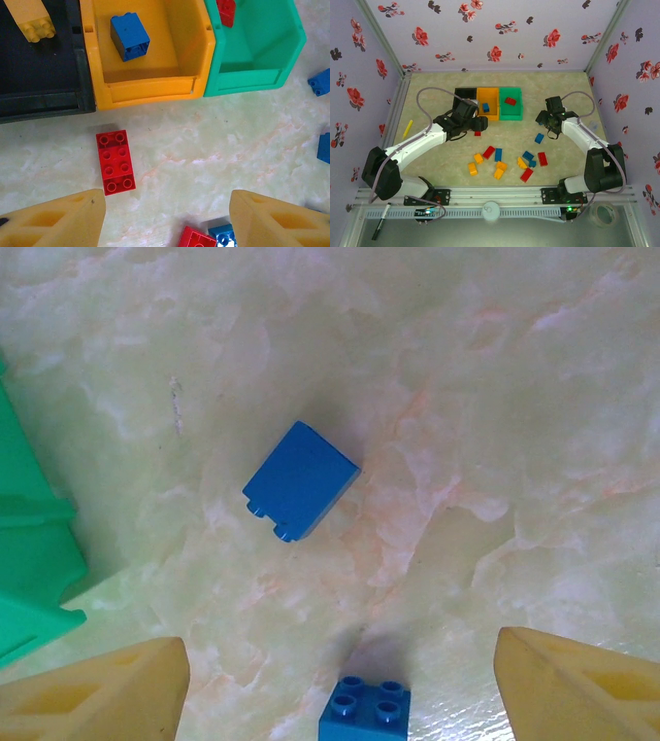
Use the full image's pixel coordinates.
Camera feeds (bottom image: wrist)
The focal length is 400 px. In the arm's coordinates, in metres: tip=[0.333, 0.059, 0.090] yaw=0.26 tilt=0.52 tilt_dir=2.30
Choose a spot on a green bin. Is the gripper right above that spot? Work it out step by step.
Green bin: at (31, 547)
Going straight down, the gripper lands at: (387, 585)
Gap right in the image ≈ -0.151 m
Gap up in the image ≈ 0.019 m
Image right, in the arm's axes = (cos(yaw), sin(yaw)) = (cos(0.26), sin(0.26)) = (0.966, 0.257)
Image up, in the arm's axes = (-sin(yaw), cos(yaw)) = (-0.257, 0.966)
Move = gap right × image right + gap up × image up = -0.151 × (0.966, 0.257) + 0.019 × (-0.257, 0.966) = (-0.151, -0.020) m
Goal = tip + move = (0.333, 0.059) + (-0.151, -0.020) = (0.182, 0.039) m
Length of the move = √((-0.151)² + (-0.020)²) = 0.152 m
Lined up (within 0.02 m)? 0.152 ≥ 0.02, so no
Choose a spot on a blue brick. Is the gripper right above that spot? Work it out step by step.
Blue brick: at (301, 482)
Going straight down, the gripper lands at: (387, 585)
Gap right in the image ≈ -0.031 m
Gap up in the image ≈ 0.043 m
Image right, in the arm's axes = (cos(yaw), sin(yaw)) = (cos(0.26), sin(0.26)) = (0.966, 0.257)
Image up, in the arm's axes = (-sin(yaw), cos(yaw)) = (-0.257, 0.966)
Move = gap right × image right + gap up × image up = -0.031 × (0.966, 0.257) + 0.043 × (-0.257, 0.966) = (-0.041, 0.034) m
Goal = tip + move = (0.333, 0.059) + (-0.041, 0.034) = (0.292, 0.093) m
Length of the move = √((-0.041)² + 0.034²) = 0.053 m
Lined up (within 0.02 m)? 0.053 ≥ 0.02, so no
